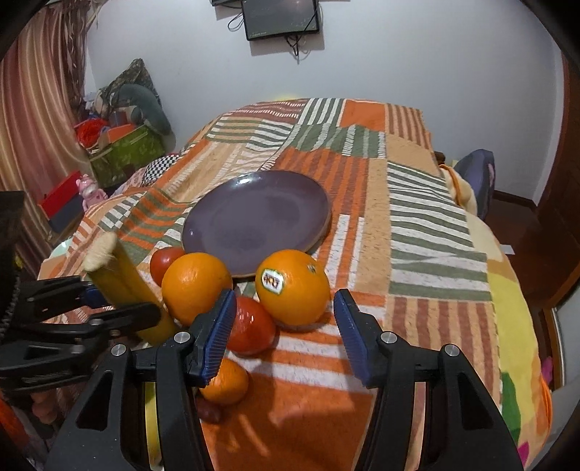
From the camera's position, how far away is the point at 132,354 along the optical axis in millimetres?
64

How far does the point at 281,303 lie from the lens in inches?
6.04

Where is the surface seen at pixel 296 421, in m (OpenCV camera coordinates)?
(0.009, 0.125, 0.118)

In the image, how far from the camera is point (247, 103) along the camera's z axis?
119.1 cm

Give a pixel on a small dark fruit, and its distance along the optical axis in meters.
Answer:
[209,411], 0.116 meters

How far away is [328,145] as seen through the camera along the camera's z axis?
402 mm

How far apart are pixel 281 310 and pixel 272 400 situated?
7.0cm

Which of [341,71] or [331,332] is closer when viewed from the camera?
[331,332]

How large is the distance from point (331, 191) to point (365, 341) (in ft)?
0.900

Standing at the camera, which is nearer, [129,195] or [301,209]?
[301,209]

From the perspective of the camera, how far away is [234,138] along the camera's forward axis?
47.4cm

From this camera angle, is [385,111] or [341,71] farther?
[341,71]

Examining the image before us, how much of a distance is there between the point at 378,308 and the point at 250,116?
521mm

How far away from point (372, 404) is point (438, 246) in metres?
0.190

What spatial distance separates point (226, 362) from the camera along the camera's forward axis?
140 millimetres

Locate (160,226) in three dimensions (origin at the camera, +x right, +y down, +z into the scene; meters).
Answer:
(-0.200, -0.022, 0.326)

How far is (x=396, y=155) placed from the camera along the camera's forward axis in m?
0.383

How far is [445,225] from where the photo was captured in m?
0.244
